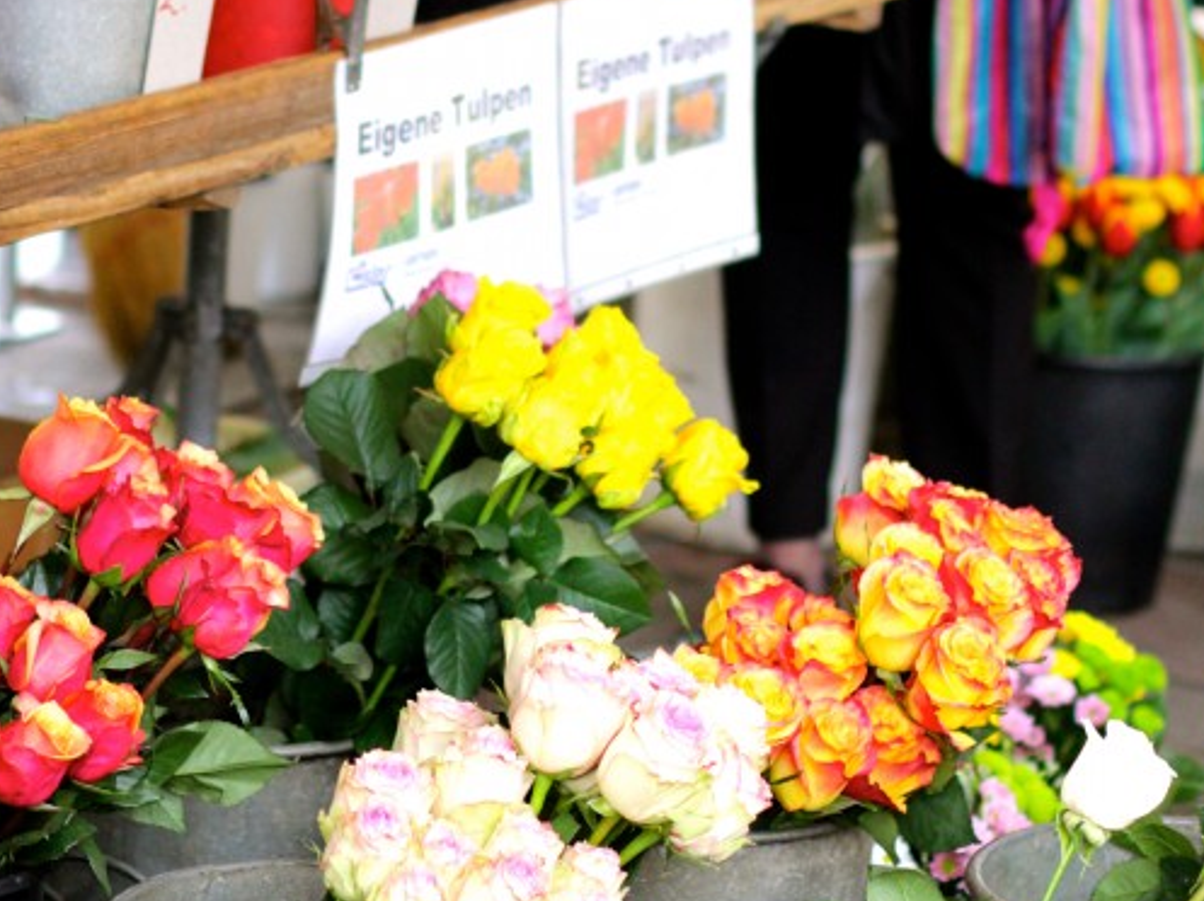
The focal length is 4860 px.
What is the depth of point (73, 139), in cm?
313.2
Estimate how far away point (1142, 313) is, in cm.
524.2
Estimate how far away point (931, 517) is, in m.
2.885
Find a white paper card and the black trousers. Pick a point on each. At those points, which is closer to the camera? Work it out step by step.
White paper card: at (439, 170), depth ≈ 344.5 cm
Black trousers: at (933, 199), depth ≈ 479.2 cm
Depths: 344.5 < 479.2
Closer to the camera: white paper card
